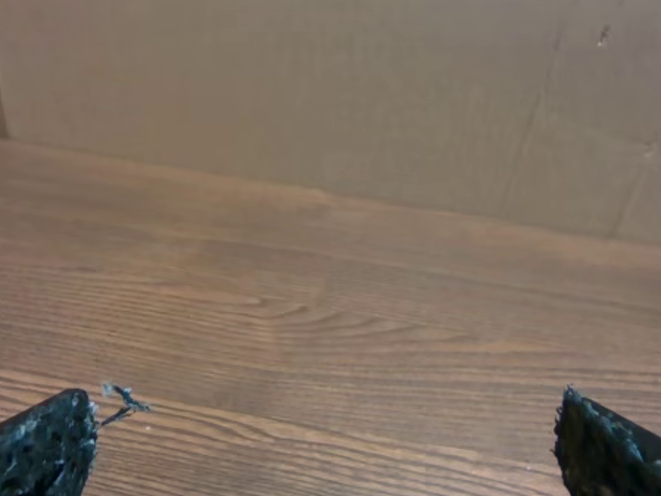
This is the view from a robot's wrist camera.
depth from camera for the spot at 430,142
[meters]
0.590 meters.
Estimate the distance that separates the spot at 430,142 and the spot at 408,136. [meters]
0.028 meters.
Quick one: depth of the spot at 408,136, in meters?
0.590 meters.
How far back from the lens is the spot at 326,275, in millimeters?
455 millimeters.
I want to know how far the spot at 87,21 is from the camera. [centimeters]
57.8 centimeters.
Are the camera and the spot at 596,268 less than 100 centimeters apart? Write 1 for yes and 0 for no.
1
